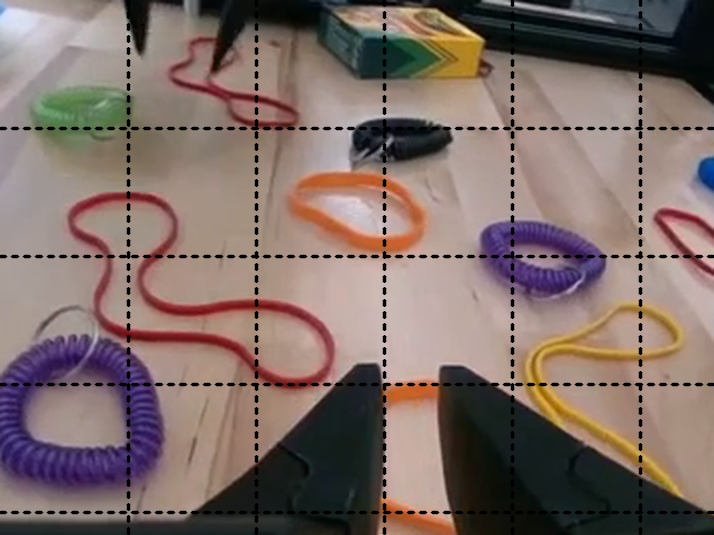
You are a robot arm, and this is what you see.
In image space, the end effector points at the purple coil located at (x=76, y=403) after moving down.
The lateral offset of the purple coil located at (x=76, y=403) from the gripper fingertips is 91 millimetres to the left.
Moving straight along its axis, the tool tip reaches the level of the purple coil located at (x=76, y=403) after 69 millimetres.
